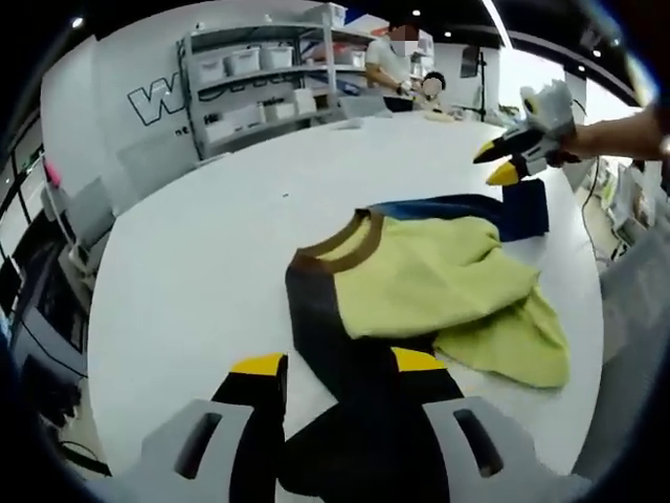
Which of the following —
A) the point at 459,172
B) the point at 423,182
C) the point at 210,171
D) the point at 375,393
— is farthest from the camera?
the point at 210,171

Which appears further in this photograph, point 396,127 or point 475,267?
point 396,127

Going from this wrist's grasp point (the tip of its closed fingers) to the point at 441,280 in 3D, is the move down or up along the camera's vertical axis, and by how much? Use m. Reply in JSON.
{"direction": "up", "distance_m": 0.024}

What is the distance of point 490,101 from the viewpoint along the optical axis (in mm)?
3154

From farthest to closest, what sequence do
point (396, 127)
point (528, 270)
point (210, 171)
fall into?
point (396, 127), point (210, 171), point (528, 270)

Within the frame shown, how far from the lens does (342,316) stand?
183 mm

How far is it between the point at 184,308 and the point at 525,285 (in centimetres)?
37.8

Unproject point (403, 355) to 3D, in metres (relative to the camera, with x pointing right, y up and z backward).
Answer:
(0.031, -0.050, -0.095)

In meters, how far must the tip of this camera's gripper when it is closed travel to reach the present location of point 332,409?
0.063

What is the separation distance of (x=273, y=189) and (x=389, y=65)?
1.603m

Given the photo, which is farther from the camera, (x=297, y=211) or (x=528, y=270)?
(x=297, y=211)

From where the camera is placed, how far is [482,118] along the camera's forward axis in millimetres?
1542

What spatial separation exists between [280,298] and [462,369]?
19.5cm

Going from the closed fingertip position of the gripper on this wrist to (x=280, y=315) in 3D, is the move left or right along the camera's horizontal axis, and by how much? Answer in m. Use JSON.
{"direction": "left", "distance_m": 0.057}

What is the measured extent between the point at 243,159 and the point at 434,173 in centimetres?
61.6

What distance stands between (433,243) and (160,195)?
824 mm

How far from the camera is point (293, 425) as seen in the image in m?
0.132

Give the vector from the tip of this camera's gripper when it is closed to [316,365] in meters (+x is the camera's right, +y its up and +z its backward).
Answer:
(-0.015, -0.041, -0.037)

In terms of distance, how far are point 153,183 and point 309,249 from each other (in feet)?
8.100

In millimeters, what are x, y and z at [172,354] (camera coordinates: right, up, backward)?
(-184, -114, -174)

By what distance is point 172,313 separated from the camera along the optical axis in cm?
21.6

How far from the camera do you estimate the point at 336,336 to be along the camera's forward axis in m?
0.171

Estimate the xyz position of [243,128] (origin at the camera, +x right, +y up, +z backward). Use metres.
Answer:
(-0.935, 1.201, -1.793)

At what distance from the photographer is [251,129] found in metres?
1.745

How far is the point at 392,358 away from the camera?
0.317ft

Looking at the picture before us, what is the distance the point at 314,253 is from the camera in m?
0.259

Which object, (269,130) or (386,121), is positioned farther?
(269,130)
